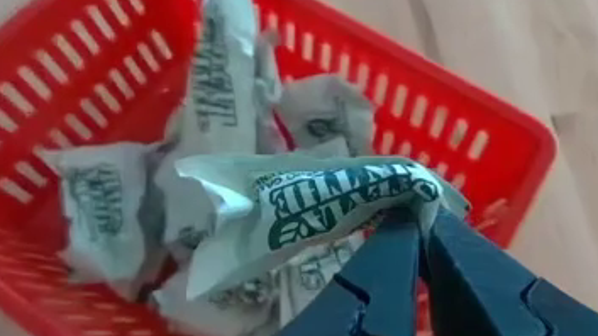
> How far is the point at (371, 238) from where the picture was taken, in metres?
The depth is 0.091 m.
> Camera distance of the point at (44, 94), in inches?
Estimated at 7.3 in.
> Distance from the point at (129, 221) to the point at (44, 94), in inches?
Approximately 1.9 in.
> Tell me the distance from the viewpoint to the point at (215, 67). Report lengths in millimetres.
Somewhere near 158 mm.
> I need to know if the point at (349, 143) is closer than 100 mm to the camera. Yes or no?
No.
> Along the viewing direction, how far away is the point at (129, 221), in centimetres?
Somewhere near 18.4 cm.
